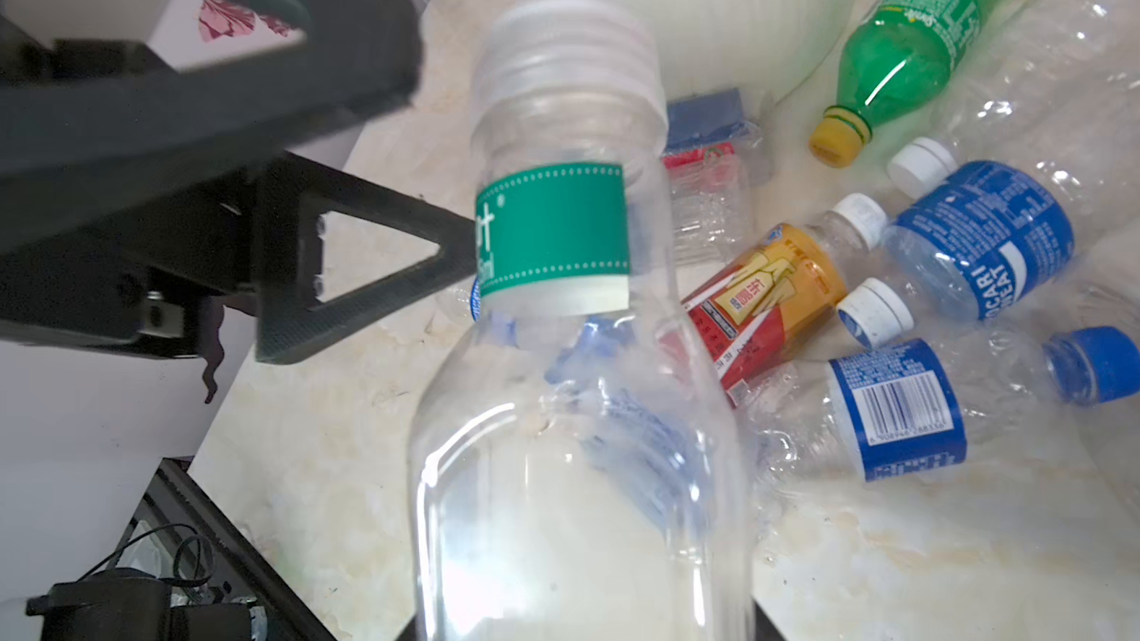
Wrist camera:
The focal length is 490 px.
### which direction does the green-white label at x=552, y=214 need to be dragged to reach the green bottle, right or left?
right

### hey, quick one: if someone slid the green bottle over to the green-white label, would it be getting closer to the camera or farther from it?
closer

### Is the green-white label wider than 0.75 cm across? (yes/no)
yes

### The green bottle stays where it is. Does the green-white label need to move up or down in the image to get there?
up

